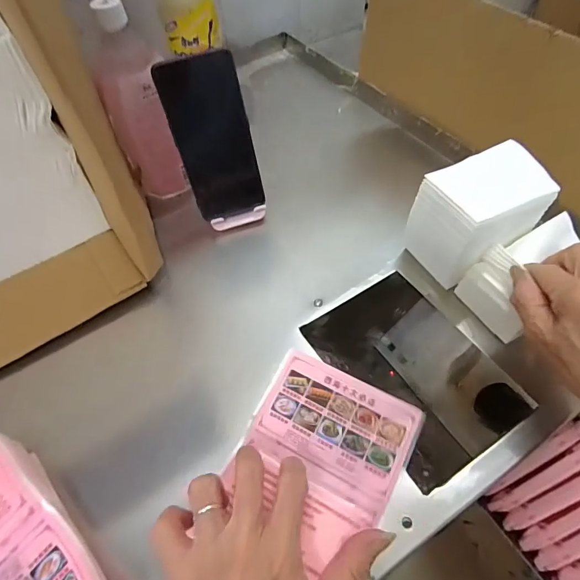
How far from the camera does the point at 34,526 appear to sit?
0.266m

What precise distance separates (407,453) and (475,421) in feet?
0.670

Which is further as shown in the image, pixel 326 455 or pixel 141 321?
pixel 141 321

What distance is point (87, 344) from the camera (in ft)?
2.126

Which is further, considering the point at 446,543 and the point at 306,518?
the point at 446,543

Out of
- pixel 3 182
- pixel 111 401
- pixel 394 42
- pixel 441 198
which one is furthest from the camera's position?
pixel 3 182

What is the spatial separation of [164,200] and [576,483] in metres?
0.527

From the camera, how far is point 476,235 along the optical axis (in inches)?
12.62

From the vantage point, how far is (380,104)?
22.30 inches

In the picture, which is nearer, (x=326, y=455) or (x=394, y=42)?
(x=326, y=455)

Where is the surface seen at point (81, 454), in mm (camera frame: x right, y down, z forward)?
(-352, 278, 652)

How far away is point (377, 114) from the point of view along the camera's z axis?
1.883 feet

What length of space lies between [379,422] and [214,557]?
155 mm

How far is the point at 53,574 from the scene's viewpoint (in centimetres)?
25.0

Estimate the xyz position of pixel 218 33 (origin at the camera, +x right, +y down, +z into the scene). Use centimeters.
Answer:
(-8.6, -30.7, 46.2)

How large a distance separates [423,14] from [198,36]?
26.3 centimetres

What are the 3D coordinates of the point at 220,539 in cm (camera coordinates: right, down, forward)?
(-4.1, 14.9, 23.0)

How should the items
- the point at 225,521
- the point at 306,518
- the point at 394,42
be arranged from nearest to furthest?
the point at 225,521, the point at 306,518, the point at 394,42

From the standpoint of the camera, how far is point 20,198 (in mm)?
811

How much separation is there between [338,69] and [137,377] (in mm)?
637

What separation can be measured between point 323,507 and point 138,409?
55.7cm

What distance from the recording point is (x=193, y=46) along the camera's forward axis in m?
0.449

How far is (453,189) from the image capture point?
332 millimetres
